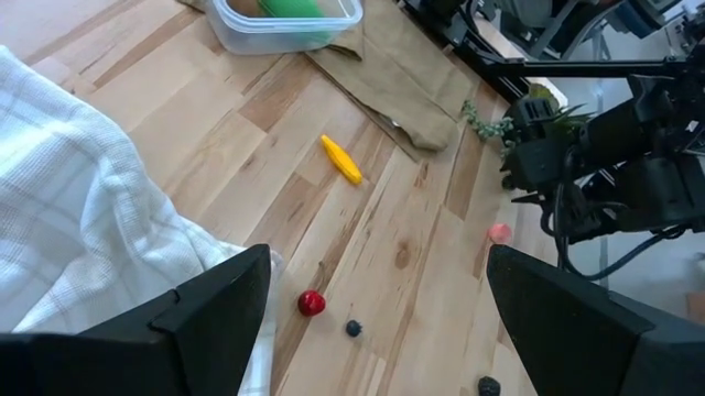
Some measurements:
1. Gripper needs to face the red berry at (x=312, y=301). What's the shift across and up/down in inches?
left 1.9in and down 5.3in
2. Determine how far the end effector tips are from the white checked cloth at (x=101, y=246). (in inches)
8.3in
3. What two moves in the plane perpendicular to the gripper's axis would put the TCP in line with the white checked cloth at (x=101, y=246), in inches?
left 6.9in and down 2.0in
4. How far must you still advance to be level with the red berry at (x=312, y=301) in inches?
6.5in
